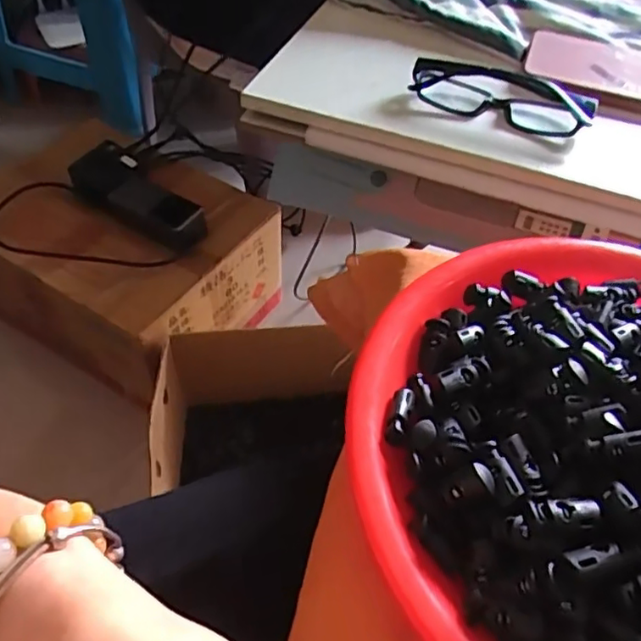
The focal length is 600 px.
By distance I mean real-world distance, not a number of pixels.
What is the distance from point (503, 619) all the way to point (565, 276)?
0.197m

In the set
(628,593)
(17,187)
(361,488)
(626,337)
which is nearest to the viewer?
(628,593)

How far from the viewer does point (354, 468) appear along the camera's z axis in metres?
0.263

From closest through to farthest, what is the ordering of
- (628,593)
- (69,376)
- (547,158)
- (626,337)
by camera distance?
(628,593), (626,337), (547,158), (69,376)

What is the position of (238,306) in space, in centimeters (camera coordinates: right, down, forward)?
(-11.7, -2.0, 87.1)

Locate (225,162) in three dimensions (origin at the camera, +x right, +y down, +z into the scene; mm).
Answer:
(-158, -262, 996)

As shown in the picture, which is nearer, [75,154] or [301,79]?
[301,79]

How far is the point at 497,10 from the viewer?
0.544m

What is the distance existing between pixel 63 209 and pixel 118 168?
93 millimetres

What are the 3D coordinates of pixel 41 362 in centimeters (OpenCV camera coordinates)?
(-47.9, 7.2, 105.3)

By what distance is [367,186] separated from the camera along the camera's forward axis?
1.822ft

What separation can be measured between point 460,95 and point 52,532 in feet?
1.306

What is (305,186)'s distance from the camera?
555mm

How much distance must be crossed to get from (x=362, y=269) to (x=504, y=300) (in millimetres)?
107

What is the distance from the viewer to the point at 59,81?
3.978 feet

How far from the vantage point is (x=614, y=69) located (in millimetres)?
481

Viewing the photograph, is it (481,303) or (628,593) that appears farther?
(481,303)

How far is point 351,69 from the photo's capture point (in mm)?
515

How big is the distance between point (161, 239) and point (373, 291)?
0.458 m

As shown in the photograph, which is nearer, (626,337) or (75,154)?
(626,337)

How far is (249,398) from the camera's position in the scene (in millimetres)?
861

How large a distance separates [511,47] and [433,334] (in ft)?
1.078

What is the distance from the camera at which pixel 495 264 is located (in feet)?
1.134
